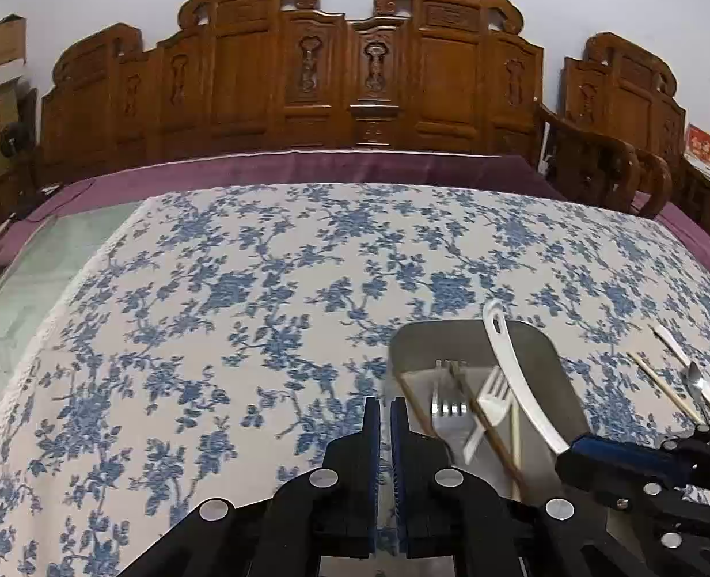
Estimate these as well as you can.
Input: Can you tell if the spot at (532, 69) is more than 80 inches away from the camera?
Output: Nope
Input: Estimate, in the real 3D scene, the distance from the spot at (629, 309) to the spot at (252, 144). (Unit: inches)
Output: 45.9
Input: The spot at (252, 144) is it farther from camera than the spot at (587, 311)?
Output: Yep
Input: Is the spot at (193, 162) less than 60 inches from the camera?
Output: Yep
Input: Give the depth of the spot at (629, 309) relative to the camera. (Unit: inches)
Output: 13.3
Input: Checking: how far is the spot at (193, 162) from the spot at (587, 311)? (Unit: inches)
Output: 46.5
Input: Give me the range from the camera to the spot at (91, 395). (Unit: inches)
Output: 9.6
